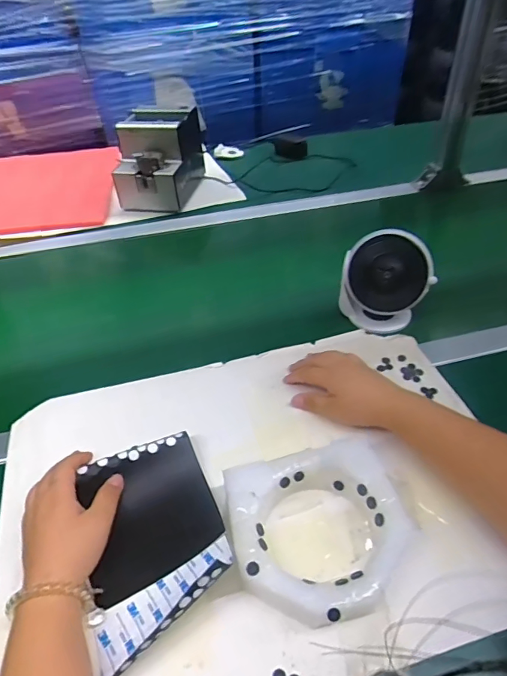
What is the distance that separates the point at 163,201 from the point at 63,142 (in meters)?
0.481

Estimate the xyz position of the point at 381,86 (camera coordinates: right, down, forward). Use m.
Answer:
(0.374, -0.735, 1.338)

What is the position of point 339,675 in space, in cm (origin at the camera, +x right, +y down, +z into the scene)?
(6.3, 24.6, 33.4)

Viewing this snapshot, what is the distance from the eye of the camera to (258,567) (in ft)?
1.180

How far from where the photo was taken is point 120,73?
1.096 m

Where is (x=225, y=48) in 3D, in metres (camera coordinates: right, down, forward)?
(-0.068, -0.706, 1.116)

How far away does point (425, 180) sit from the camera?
0.955m

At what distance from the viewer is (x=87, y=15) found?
1009mm

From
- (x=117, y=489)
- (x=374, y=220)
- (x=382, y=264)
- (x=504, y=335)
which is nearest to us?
(x=117, y=489)

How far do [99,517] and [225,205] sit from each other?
2.179 feet

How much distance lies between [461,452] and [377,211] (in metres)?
1.086

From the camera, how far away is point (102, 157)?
43.72 inches

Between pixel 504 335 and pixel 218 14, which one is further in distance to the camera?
pixel 218 14

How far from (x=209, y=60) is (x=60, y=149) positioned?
0.434 metres

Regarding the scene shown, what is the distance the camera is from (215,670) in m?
0.343

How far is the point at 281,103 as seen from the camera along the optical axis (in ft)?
4.123

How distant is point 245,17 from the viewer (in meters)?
1.093

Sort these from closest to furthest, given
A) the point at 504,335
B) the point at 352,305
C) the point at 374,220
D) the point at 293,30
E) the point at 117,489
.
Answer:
the point at 117,489
the point at 352,305
the point at 504,335
the point at 293,30
the point at 374,220

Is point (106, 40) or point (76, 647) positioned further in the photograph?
point (106, 40)

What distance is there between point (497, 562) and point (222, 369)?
0.332m

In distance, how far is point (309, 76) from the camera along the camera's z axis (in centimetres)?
124.2

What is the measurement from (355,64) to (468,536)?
4.194 feet

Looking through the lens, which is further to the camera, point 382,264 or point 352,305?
point 352,305
